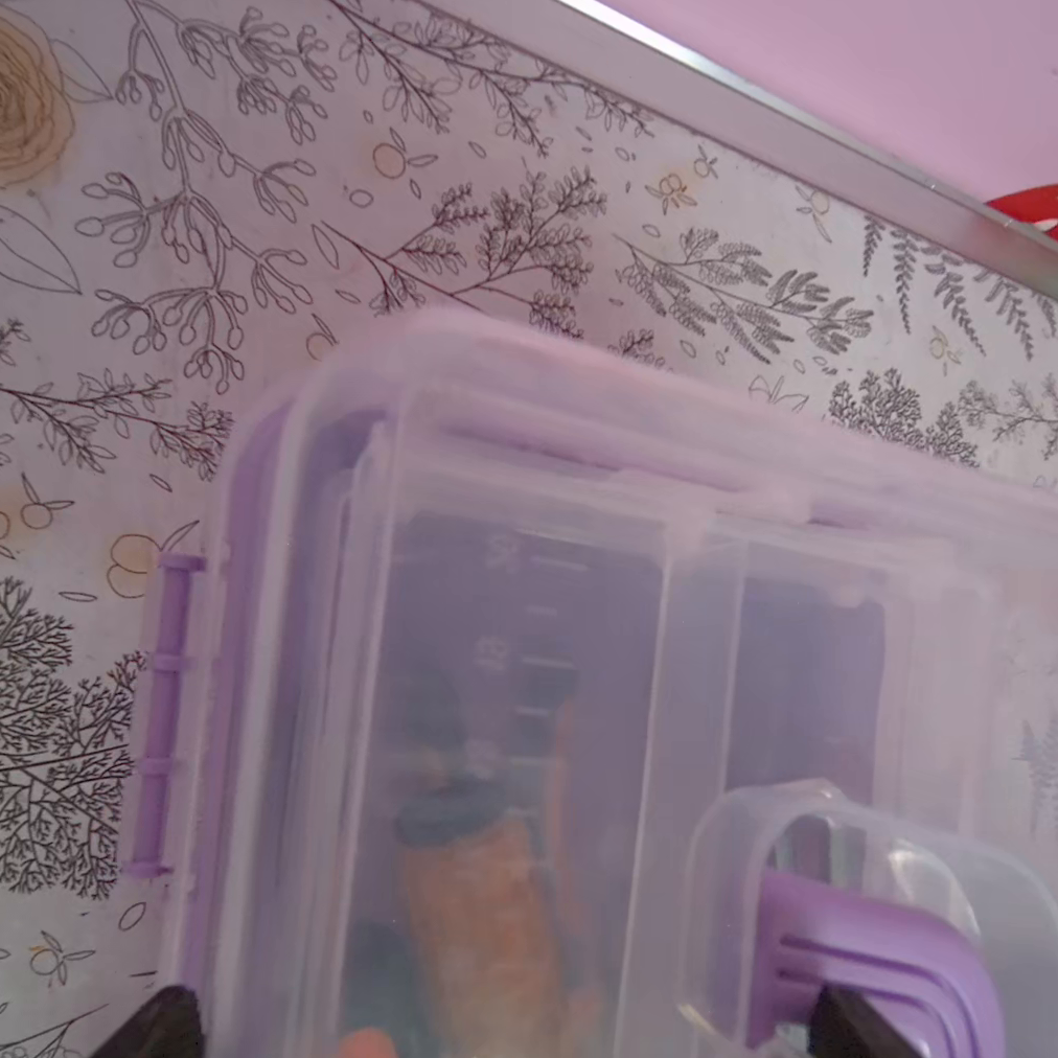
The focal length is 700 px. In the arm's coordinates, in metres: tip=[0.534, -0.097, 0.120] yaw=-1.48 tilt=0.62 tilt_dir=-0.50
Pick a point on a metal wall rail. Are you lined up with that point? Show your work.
Metal wall rail: pixel (948, 215)
Spot straight below the gripper: (357, 838)
Offset right in the image ≈ 0.242 m
Offset up in the image ≈ 0.217 m
Image right, in the arm's axes = (cos(yaw), sin(yaw)) = (cos(-1.48), sin(-1.48)) = (0.091, -0.996)
Image up, in the arm's axes = (-sin(yaw), cos(yaw)) = (0.996, 0.091)
Move = offset right × image right + offset up × image up = 0.242 × (0.091, -0.996) + 0.217 × (0.996, 0.091) = (0.238, -0.221) m
Goal = tip + move = (0.534, -0.097) + (0.238, -0.221) = (0.772, -0.318) m
Length of the move = √(0.238² + (-0.221)²) = 0.325 m
Lined up (within 0.02 m)? 0.325 ≥ 0.02, so no
